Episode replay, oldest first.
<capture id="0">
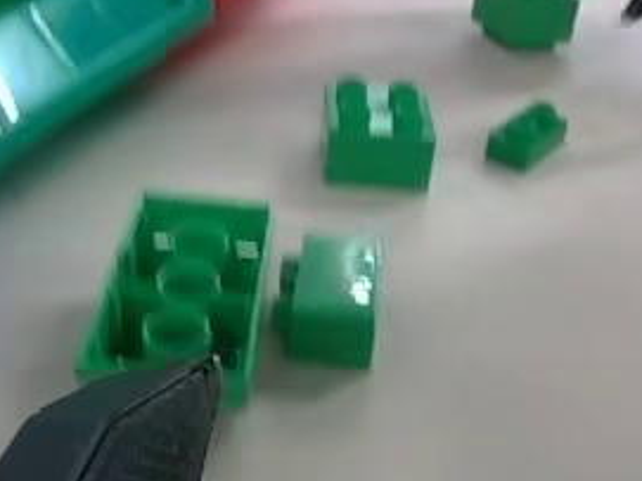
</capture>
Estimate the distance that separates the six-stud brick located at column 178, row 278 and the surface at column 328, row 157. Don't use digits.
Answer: eighty-nine millimetres
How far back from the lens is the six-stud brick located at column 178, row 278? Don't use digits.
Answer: two hundred four millimetres
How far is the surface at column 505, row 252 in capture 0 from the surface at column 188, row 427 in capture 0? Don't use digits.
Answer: one hundred eighty millimetres
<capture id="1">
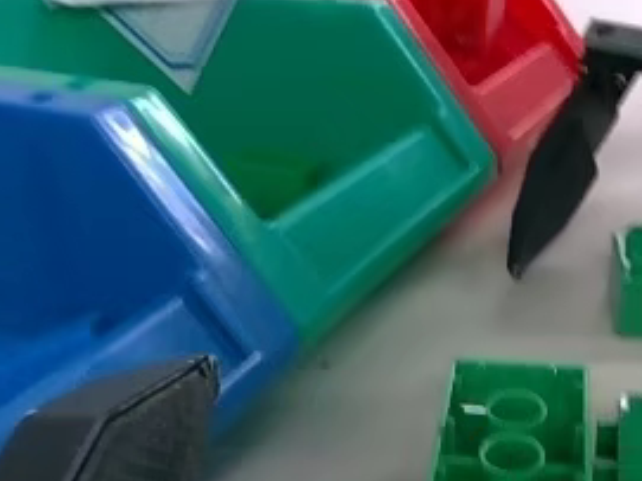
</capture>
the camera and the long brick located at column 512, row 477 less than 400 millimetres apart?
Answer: yes
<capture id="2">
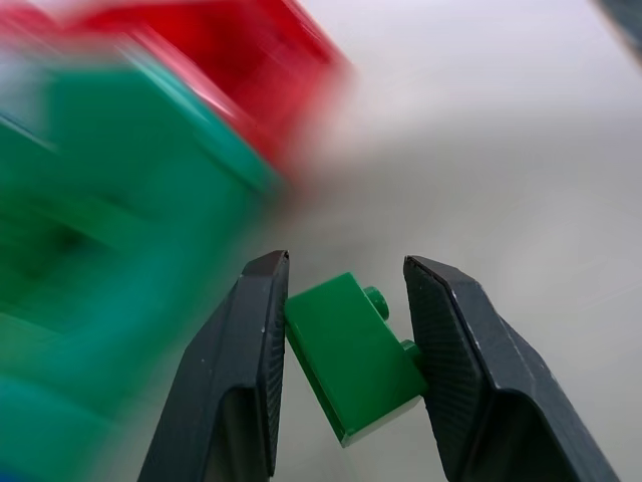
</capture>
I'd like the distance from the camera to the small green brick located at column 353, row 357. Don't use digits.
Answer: eighty-six millimetres
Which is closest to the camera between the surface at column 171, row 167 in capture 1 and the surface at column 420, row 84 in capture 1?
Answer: the surface at column 171, row 167 in capture 1
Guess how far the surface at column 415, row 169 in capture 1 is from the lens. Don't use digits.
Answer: two hundred seventy-eight millimetres
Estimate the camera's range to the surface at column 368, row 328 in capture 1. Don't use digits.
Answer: two hundred seventy-one millimetres
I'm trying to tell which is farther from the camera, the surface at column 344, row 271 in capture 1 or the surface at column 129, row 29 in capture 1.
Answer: the surface at column 129, row 29 in capture 1
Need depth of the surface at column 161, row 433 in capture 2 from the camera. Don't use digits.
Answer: fifty-eight millimetres
